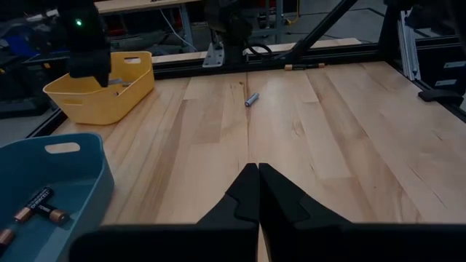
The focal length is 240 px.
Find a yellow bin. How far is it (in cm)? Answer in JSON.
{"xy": [95, 105], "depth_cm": 42.0}
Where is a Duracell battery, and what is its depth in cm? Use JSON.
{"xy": [44, 195], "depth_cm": 31.0}
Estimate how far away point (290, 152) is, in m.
0.35
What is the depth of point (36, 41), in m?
0.37
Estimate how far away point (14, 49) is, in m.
2.57
